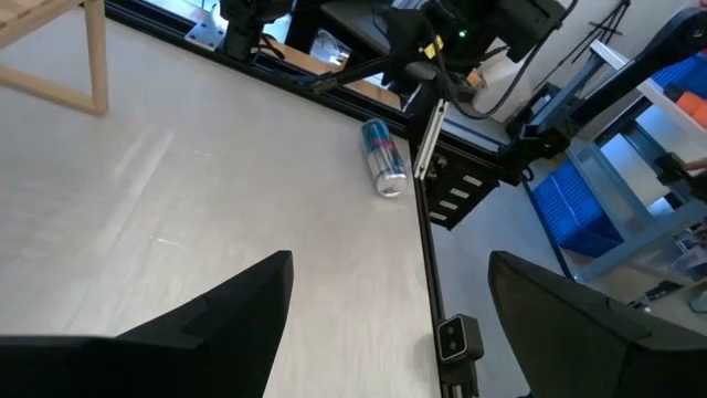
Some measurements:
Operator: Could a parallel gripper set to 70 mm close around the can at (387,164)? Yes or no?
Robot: Yes.
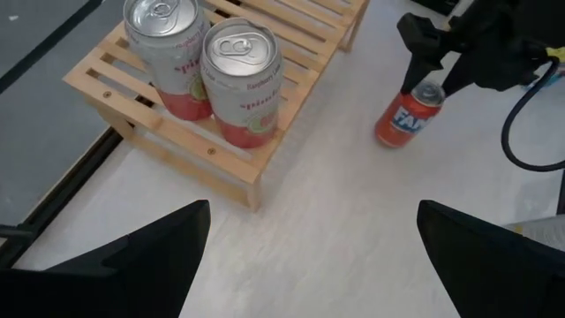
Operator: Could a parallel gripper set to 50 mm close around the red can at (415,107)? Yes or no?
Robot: No.
